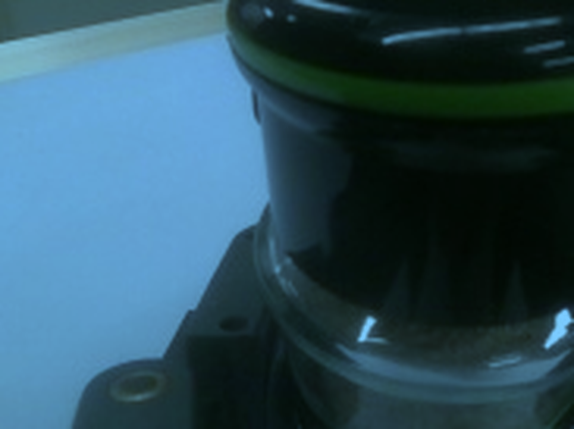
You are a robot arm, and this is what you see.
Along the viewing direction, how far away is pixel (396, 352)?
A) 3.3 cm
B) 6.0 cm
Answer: B)
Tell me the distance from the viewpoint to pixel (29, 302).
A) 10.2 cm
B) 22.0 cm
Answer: B)
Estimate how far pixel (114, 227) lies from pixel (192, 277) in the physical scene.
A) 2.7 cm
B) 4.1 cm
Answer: B)
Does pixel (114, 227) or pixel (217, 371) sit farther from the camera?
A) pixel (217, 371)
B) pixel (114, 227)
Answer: B)
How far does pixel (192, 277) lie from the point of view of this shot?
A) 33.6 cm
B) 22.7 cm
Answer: B)
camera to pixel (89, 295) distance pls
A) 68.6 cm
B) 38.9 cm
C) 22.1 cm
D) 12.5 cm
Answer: C)
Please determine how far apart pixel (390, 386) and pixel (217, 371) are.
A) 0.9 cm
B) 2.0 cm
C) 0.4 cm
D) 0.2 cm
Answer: B)
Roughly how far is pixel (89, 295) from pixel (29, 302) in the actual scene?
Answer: 1.8 cm
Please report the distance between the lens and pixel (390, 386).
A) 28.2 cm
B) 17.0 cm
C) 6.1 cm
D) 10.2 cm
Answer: C)
